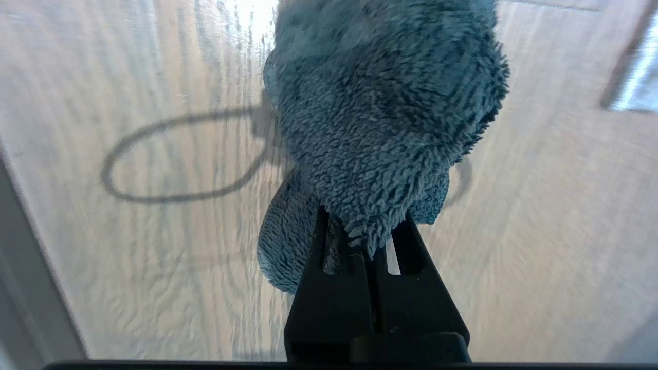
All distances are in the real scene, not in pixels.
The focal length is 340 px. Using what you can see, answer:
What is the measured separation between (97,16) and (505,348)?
44.0cm

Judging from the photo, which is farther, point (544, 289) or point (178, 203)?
point (544, 289)

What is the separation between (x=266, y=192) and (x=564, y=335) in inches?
13.14

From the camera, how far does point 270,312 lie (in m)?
0.315

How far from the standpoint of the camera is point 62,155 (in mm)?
228

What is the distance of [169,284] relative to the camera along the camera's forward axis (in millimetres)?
294

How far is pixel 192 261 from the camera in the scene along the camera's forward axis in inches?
11.05

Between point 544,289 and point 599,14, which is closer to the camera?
point 599,14

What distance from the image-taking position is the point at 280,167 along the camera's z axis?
236 mm

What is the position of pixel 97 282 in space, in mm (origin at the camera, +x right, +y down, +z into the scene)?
(-200, 80, 290)

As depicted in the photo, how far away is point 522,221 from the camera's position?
0.868 ft

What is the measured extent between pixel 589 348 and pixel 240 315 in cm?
36.2

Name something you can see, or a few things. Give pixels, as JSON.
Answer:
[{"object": "cloth", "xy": [380, 123]}]

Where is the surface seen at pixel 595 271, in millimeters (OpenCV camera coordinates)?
(236, 71, 294)

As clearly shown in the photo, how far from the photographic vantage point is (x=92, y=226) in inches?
10.21

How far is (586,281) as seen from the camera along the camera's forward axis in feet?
0.986

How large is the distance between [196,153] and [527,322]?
34.0cm

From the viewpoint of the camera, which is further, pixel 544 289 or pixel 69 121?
pixel 544 289
